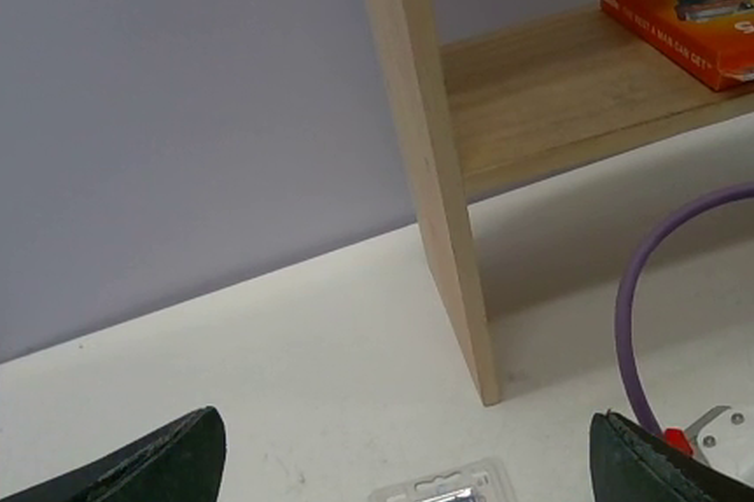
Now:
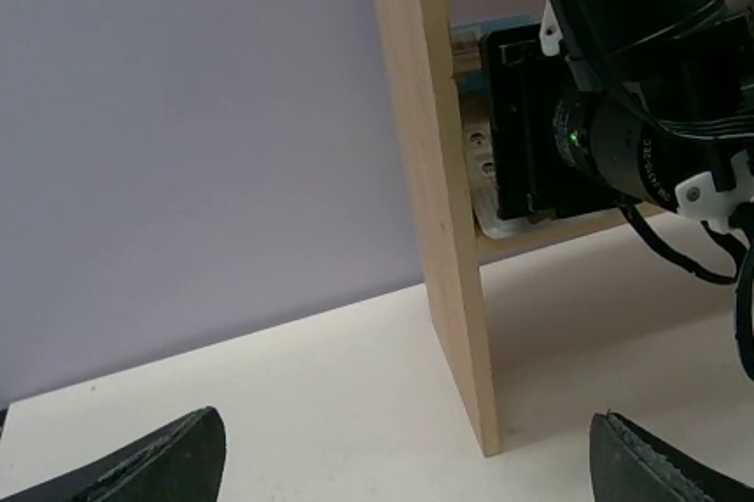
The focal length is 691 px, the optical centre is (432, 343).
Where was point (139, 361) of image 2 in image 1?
[126, 317]
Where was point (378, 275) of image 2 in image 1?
[370, 216]
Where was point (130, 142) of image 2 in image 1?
[92, 84]
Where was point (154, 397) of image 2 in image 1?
[143, 354]
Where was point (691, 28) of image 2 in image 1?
moved
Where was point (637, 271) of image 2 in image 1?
[645, 202]
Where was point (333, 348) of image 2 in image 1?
[325, 296]
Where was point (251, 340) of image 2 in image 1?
[240, 290]
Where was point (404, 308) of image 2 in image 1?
[398, 251]
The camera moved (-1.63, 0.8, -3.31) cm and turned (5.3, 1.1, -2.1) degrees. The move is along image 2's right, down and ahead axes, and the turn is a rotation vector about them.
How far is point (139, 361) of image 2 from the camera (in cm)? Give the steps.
Match in image 1: (126, 317)
Lens distortion: small
Without the rotation = (126, 317) rotated by (-5.3, -1.1, 2.1) degrees = (110, 369)
Shift in x = 110 - 139 = -29 px
Pixels from centre = 110 - 432 = -322 px
Depth = (focal length * move right - pixels from centre * move ahead) / shift = (691 * (-1.63) - (-322) * (-3.31)) / (-29) = (-1126.33 - 1065.82) / (-29) = -2192.15 / (-29) = 75.6 cm
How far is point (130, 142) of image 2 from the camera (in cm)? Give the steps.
Match in image 1: (92, 84)
Lens distortion: small
Without the rotation = (92, 84) rotated by (-5.3, -1.1, 2.1) degrees = (94, 140)
Shift in x = 94 - 130 = -36 px
Pixels from centre = 94 - 432 = -338 px
Depth = (focal length * move right - pixels from centre * move ahead) / shift = (691 * (-1.63) - (-338) * (-3.31)) / (-36) = (-1126.33 - 1118.78) / (-36) = -2245.11 / (-36) = 62.4 cm
